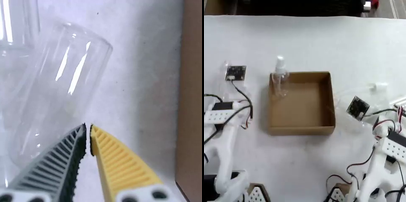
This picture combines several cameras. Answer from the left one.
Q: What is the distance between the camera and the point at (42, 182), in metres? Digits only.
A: 0.083
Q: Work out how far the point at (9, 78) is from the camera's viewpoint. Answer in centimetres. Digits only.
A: 14.5
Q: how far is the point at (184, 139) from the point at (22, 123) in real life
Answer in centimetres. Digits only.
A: 12.3
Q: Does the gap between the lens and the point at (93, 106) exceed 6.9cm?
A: yes
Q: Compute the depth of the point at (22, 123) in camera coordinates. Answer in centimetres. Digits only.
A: 14.9
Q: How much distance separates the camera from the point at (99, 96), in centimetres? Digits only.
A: 14.7
